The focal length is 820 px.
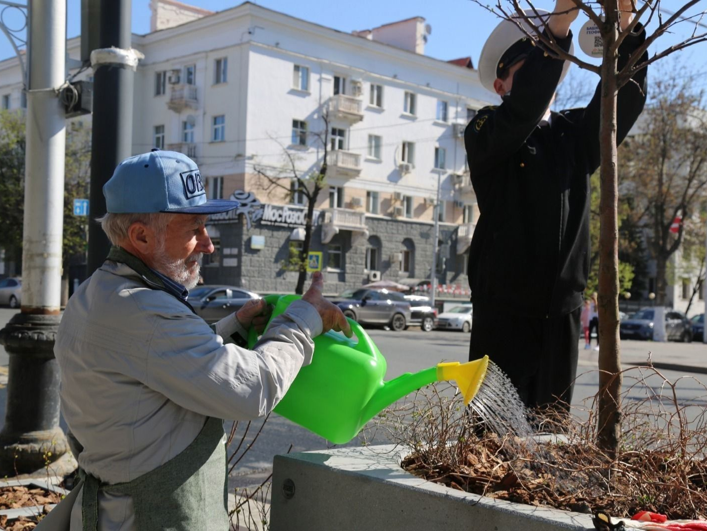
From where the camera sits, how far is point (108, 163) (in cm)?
469

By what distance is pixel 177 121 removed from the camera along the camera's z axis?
128 ft

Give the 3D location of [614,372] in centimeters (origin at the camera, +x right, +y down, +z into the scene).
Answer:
(85, 35, 269)

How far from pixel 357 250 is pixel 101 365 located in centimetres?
3912

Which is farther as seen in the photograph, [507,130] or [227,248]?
[227,248]

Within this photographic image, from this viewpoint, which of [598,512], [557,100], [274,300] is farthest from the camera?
[557,100]

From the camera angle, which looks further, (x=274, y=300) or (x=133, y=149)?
(x=133, y=149)

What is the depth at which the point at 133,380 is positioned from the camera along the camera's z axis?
6.65 feet

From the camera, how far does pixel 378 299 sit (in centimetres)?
3069

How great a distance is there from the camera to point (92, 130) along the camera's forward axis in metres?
4.70

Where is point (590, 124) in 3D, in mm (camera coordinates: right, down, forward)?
(882, -523, 3064)

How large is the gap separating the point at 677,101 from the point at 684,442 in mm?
32529

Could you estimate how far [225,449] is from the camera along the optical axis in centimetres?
230

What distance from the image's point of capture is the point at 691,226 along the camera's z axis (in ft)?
133

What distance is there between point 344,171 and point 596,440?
3741cm

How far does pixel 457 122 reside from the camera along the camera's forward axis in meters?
45.1

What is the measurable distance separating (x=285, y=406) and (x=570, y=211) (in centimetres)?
124

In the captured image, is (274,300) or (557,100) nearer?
(274,300)

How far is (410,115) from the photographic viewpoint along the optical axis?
4291 cm

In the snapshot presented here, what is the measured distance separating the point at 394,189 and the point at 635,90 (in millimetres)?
39969

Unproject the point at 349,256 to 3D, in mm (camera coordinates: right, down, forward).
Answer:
(-198, -457, 40906)

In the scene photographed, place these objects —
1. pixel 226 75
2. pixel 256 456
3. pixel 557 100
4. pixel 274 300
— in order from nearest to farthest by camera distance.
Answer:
1. pixel 274 300
2. pixel 256 456
3. pixel 557 100
4. pixel 226 75

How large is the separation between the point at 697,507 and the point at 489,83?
66.3 inches
